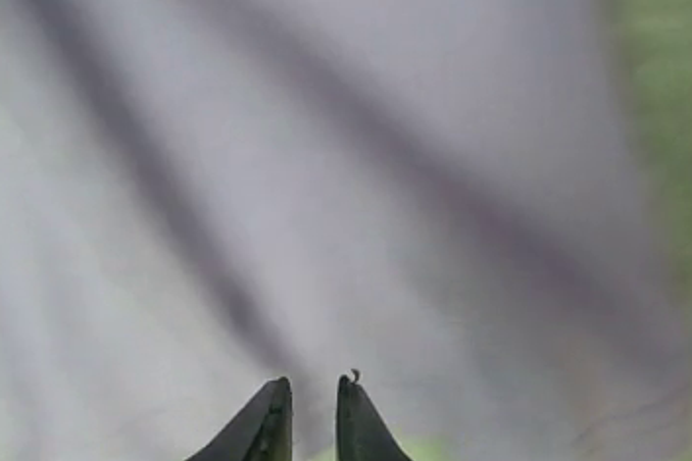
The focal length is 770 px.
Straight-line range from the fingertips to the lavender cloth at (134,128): 0.070 m.
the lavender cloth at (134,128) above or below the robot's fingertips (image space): Above.
